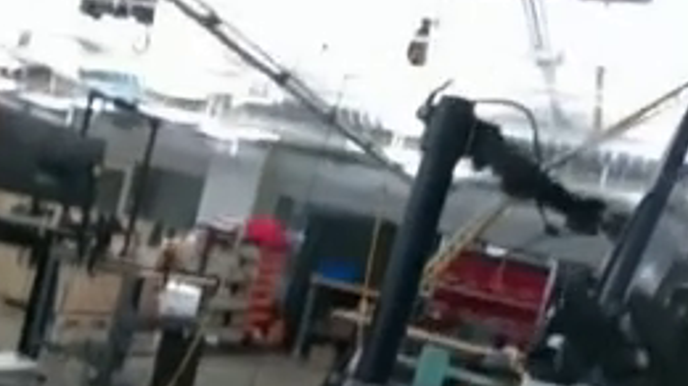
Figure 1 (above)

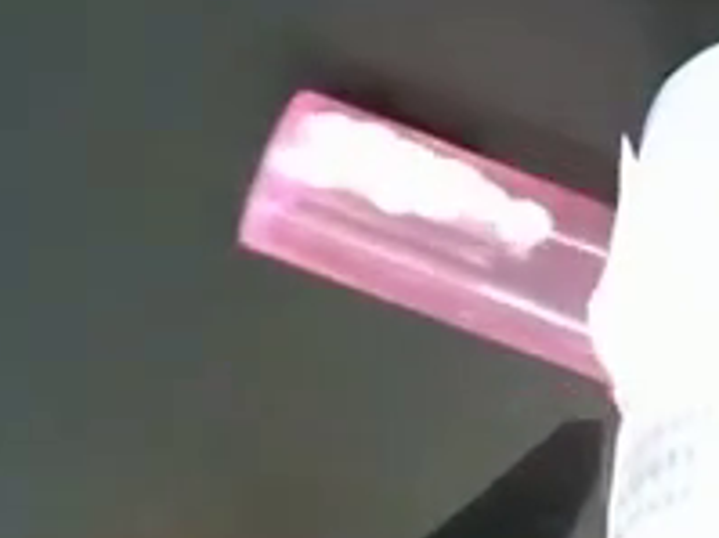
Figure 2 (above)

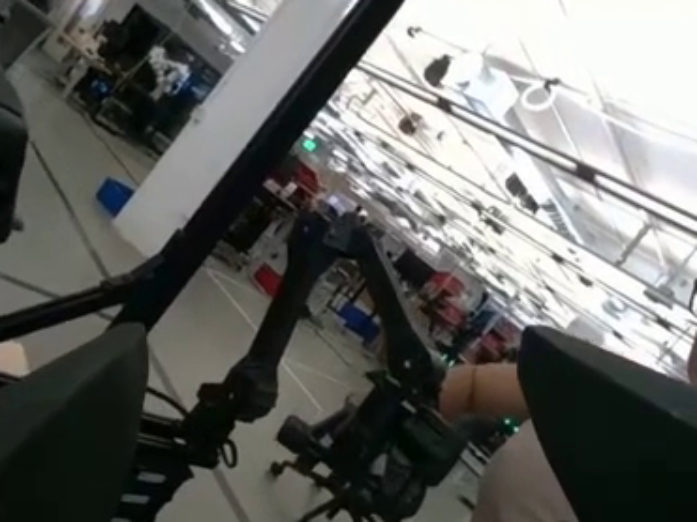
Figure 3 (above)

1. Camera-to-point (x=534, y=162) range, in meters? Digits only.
5.15
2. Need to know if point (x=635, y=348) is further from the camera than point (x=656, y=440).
Yes.
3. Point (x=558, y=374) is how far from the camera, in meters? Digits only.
0.10
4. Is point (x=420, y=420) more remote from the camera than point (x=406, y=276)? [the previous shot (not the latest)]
Yes.
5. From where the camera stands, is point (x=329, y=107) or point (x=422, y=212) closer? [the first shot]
point (x=422, y=212)
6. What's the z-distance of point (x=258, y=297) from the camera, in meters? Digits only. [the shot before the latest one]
0.21
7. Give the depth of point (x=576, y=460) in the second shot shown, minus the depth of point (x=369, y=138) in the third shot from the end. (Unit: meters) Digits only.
-4.87
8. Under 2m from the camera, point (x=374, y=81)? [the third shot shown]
No.
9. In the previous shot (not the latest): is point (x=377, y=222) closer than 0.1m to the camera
No.
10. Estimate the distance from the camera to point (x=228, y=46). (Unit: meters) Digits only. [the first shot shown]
4.88
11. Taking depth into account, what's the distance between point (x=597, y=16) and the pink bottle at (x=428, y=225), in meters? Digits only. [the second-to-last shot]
0.04
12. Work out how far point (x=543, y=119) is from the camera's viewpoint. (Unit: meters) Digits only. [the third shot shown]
5.02
